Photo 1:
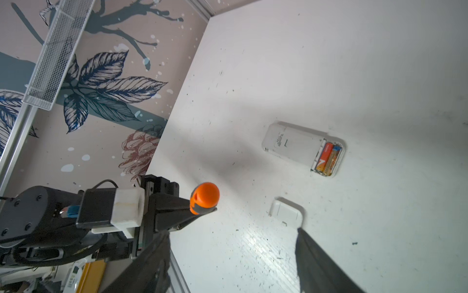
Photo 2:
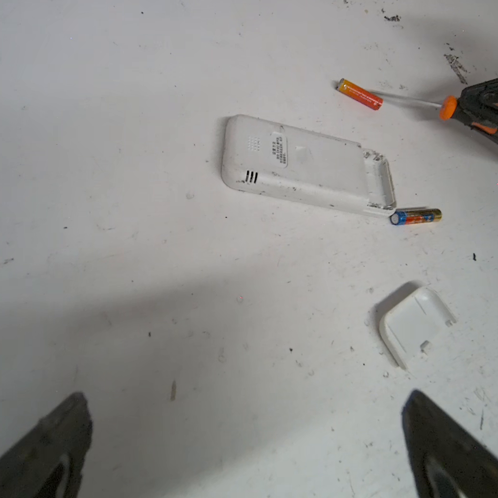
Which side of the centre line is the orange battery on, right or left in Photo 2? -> right
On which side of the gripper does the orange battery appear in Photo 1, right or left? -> right
